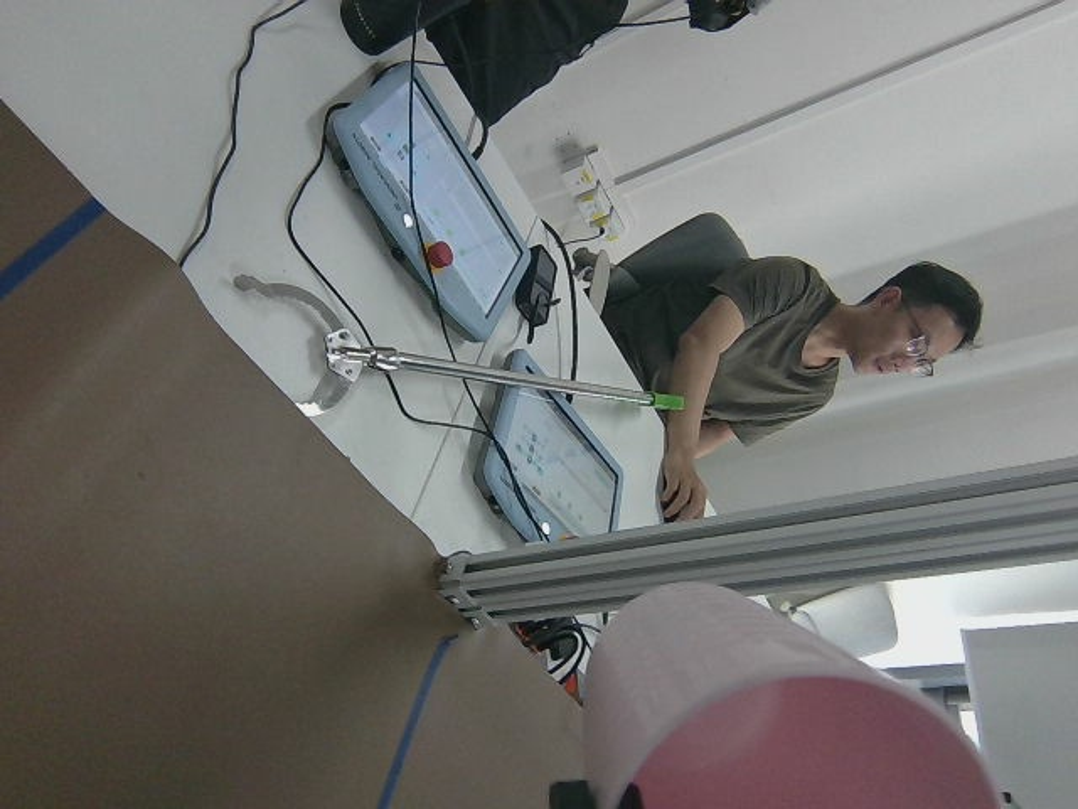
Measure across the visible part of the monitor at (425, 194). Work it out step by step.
Actual span ≈ 29.1 cm
Edges: (362, 94), (501, 313)
Span in the image = √((501 − 362)² + (313 − 94)²) = 259 px
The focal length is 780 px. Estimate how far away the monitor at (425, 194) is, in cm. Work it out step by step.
Depth = focal length × actual span ÷ span in the image = 780 × 29.1 ÷ 259 = 87.6 cm
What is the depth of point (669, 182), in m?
2.46
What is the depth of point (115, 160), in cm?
59.2
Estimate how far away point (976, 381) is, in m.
2.28
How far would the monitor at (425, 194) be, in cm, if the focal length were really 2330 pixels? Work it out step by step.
Depth = focal length × actual span ÷ span in the image = 2330 × 29.1 ÷ 259 = 261.8 cm
